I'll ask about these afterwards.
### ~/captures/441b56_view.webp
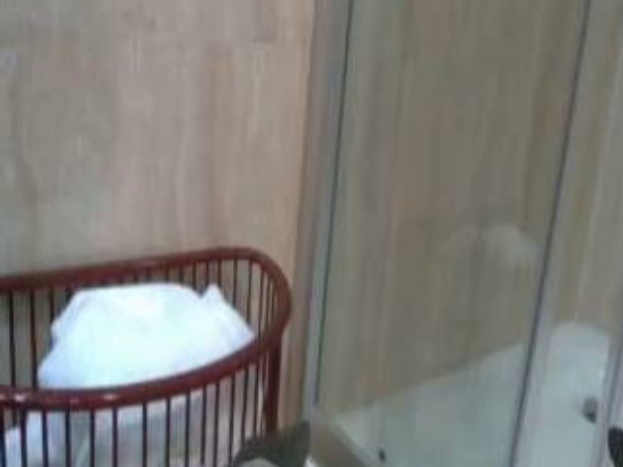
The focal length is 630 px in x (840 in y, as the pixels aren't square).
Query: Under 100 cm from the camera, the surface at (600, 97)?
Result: Yes.
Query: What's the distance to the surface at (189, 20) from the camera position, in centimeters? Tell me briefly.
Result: The surface at (189, 20) sits about 79.5 cm away.
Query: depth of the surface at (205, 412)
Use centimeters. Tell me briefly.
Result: I'd estimate 65.9 cm.
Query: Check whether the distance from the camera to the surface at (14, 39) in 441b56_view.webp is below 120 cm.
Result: Yes.
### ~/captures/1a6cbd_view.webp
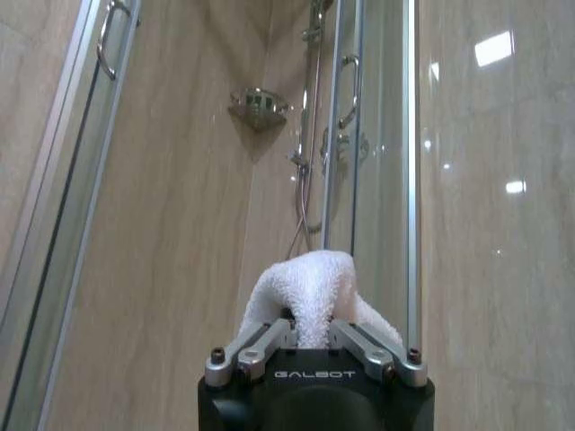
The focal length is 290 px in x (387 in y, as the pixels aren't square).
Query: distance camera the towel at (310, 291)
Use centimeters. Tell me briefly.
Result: About 18.7 cm.
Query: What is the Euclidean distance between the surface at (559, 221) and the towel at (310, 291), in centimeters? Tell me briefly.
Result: Estimated: 90.3 cm.
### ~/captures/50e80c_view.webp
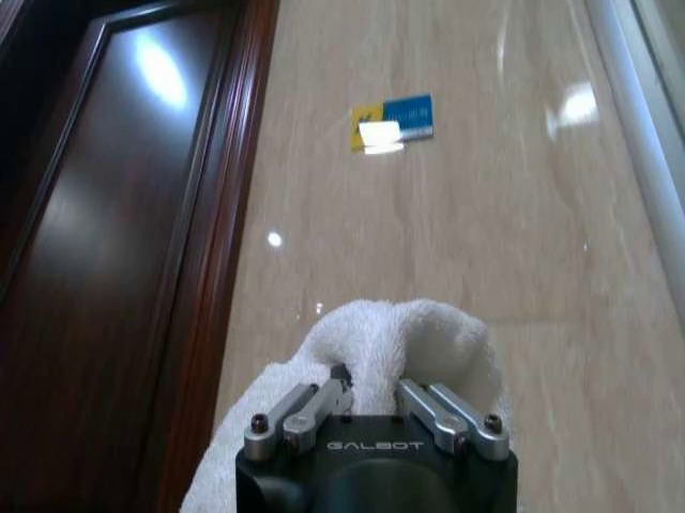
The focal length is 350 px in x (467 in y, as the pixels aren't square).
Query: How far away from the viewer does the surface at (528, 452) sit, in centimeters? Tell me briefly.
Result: 38.4 cm from the camera.
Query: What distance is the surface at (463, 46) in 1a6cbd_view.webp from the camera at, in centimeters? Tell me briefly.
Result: Around 103.1 cm.
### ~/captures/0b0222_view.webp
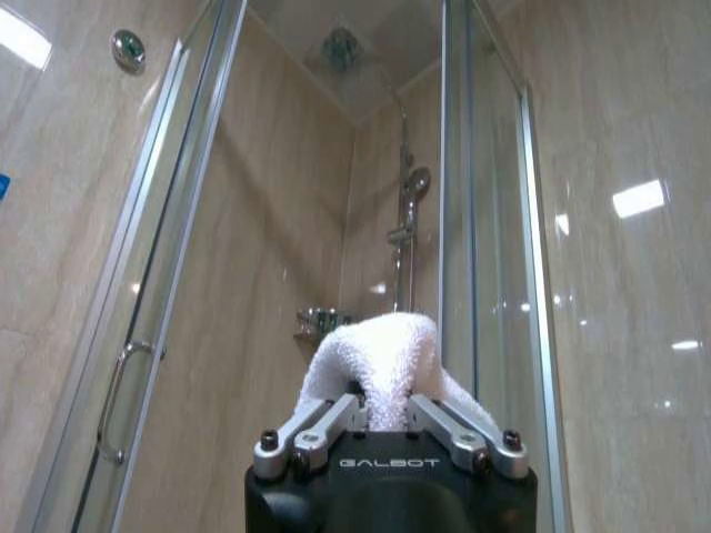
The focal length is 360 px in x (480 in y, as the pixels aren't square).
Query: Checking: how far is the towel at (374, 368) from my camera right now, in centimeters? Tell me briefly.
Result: 19.4 cm, roughly.
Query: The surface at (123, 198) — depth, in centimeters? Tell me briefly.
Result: I'd estimate 109.8 cm.
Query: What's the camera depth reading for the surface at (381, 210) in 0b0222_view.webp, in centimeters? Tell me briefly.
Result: About 162.9 cm from the camera.
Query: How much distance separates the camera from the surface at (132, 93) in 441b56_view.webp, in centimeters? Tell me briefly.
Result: About 78.2 cm from the camera.
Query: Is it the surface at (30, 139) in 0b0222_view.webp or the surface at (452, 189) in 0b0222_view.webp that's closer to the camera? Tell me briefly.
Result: Looks like the surface at (452, 189) in 0b0222_view.webp.
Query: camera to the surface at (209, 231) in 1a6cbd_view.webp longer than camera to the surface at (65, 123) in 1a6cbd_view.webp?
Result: Yes.
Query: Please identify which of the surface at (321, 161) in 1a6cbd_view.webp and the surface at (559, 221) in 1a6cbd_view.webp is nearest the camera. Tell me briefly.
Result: Going with the surface at (559, 221) in 1a6cbd_view.webp.
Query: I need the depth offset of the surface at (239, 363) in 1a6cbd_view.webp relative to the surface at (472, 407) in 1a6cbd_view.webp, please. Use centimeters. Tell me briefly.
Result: Depth difference is -65.8 cm.
